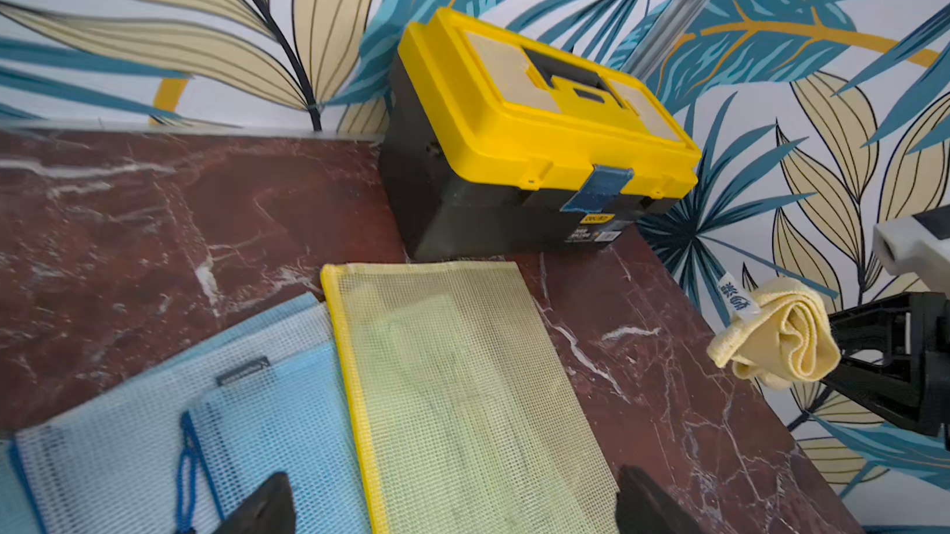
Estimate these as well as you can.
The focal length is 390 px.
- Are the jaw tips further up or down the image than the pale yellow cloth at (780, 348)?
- down
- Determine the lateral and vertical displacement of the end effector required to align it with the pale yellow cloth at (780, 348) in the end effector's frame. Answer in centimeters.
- 21.2 cm to the right, 7.3 cm down
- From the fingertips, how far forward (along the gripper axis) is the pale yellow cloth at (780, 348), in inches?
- about 5.6 in
